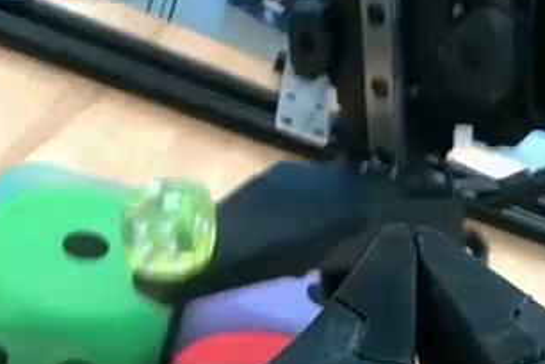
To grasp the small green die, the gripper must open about 1.7 cm.
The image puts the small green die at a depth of 10.5 cm.
